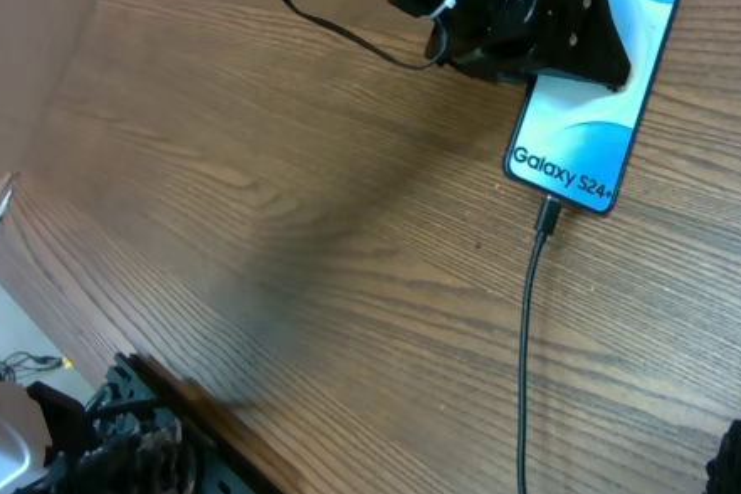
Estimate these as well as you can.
<question>The phone at pixel 575,135 sits on which side of the fingers, left or right?</question>
<answer>right</answer>
<question>Along the gripper's axis, how far is the phone at pixel 575,135 ahead of the jaws, in mm? A rough figure will do.</question>
<answer>266 mm</answer>
